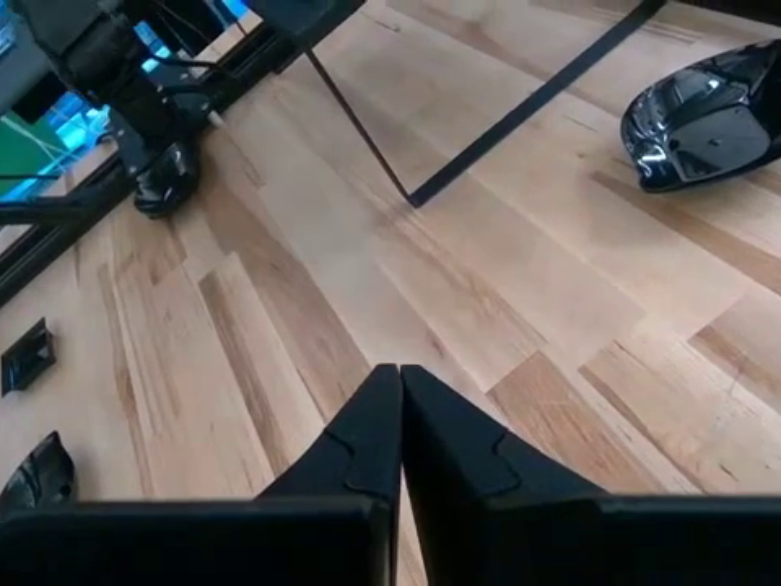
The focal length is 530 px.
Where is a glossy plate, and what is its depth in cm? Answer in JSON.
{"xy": [741, 108], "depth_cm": 27.7}
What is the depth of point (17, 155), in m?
2.991
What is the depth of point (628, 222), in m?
0.297
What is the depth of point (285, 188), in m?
0.473
